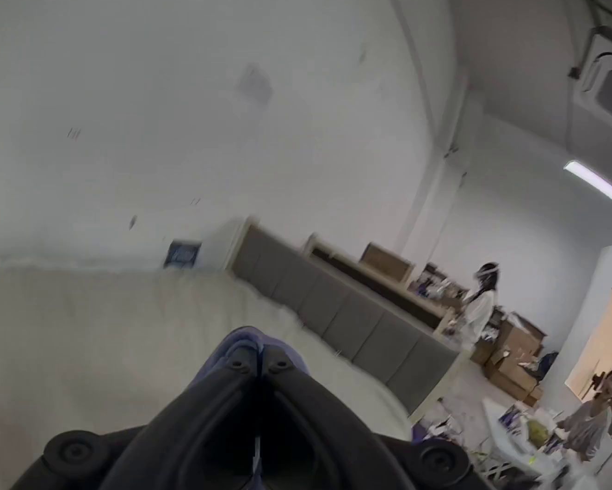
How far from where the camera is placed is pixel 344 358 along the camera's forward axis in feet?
3.184

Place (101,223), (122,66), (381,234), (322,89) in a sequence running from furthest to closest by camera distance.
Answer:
(381,234) → (322,89) → (101,223) → (122,66)

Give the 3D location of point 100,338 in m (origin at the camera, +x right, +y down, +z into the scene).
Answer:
(-0.500, 0.240, 0.486)

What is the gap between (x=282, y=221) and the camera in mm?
1727

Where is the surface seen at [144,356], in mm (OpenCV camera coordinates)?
(-391, 283, 528)

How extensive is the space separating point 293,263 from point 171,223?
0.577 m

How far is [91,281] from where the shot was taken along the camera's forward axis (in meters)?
0.654

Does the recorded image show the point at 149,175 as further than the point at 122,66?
Yes

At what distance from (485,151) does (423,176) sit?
1.897 meters

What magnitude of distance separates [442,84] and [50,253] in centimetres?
535.4

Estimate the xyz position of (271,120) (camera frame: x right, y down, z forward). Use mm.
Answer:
(-164, -645, 1251)

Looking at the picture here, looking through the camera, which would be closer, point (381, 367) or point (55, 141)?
point (55, 141)

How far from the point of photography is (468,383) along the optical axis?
2.977m

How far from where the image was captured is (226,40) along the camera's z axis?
0.838 metres

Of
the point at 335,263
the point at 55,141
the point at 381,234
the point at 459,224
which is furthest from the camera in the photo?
the point at 459,224

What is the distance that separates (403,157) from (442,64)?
208.1cm

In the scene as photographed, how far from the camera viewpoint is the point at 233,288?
45.34 inches

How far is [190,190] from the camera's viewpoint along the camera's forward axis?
3.490ft

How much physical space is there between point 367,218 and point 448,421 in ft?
7.438

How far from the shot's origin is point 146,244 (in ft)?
3.247

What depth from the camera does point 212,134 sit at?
3.351 ft

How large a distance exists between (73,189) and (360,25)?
2.032 m
